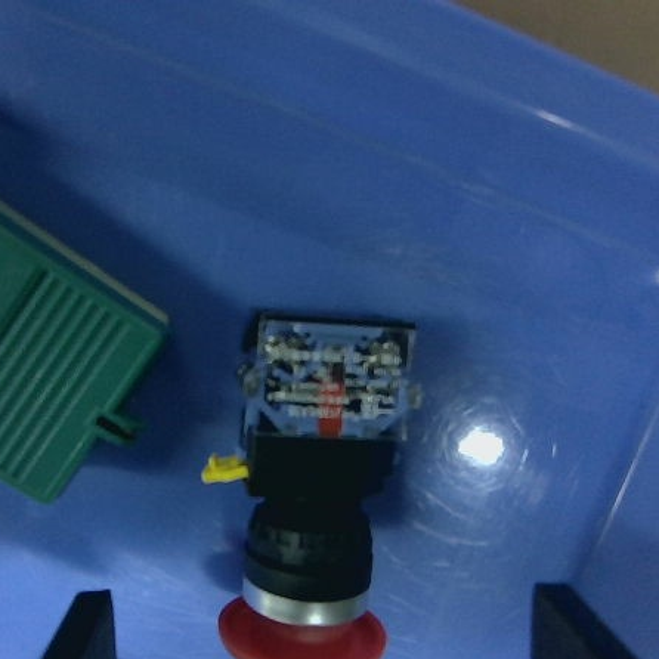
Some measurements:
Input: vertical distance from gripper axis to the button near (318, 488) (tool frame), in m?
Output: up 0.031 m
